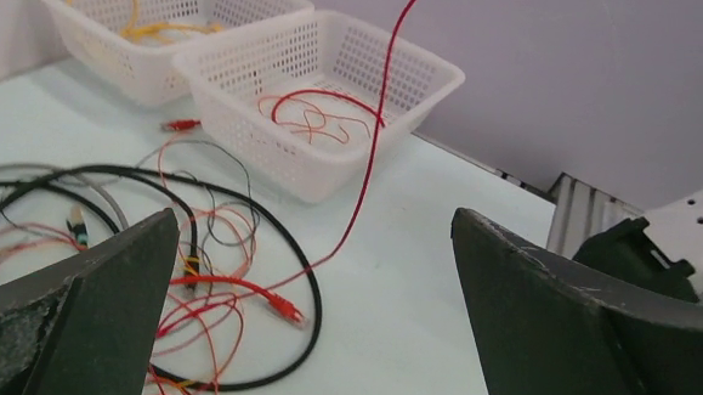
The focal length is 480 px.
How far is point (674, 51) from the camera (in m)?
0.576
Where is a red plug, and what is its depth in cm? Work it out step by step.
Location: (281, 305)
Edge pixels: (270, 298), (304, 323)
Size in the image = √((304 − 270)² + (323 − 298)²) = 42 px
Actual size ≈ 3.9 cm
Distance = focal length × actual size / size in the image = 480 × 3.9 / 42 = 44.6 cm
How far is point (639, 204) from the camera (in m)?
0.688
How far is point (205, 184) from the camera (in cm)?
54.4
